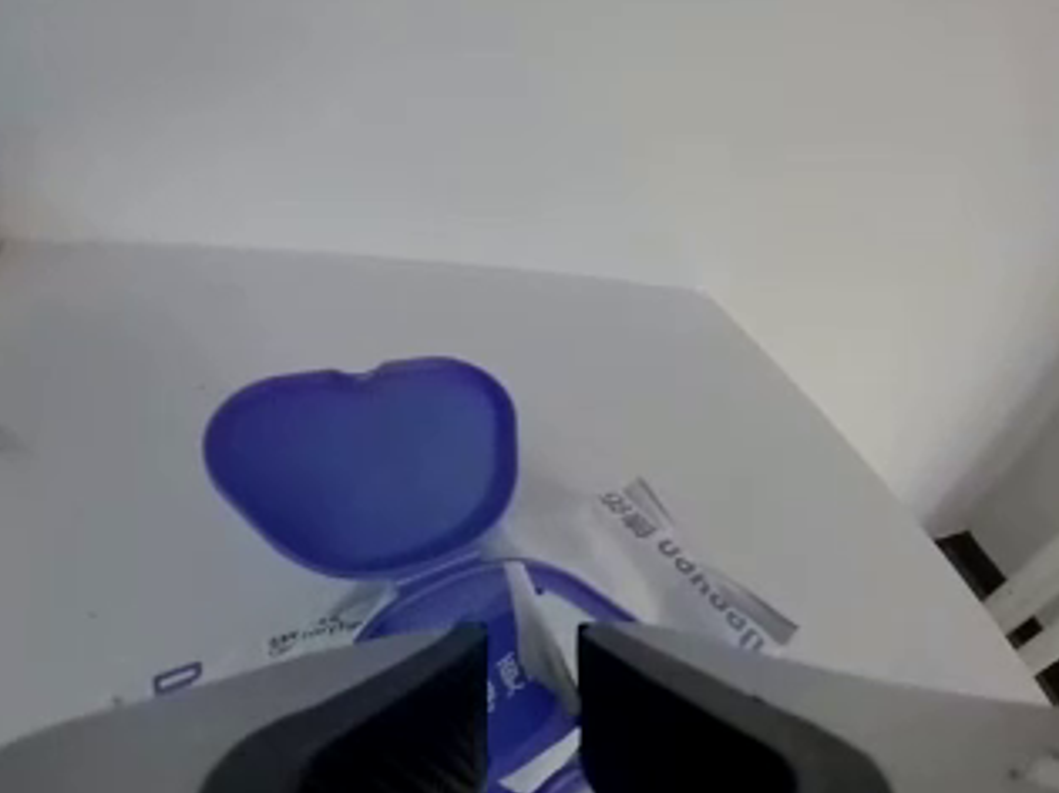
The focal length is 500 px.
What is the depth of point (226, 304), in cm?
31.0
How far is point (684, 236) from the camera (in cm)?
45.7
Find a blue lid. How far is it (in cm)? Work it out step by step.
Position in the image: (374, 475)
Opposite edges: (219, 490), (516, 454)
Apparent span = √((516 − 219)² + (490 − 454)²) = 299 px
Physical span ≈ 9.9 cm
Distance = focal length × physical span / apparent span = 500 × 9.9 / 299 = 16.6 cm
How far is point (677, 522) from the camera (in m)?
0.23
